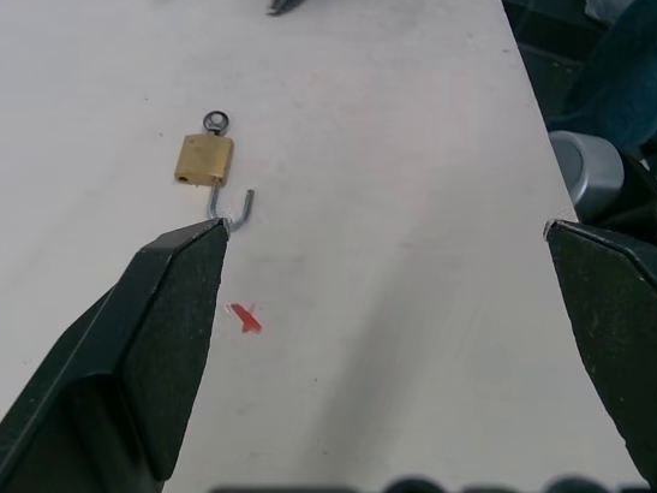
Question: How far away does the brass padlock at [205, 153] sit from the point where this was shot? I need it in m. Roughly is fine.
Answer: 0.22

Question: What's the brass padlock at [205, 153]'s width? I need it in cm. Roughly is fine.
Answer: 2

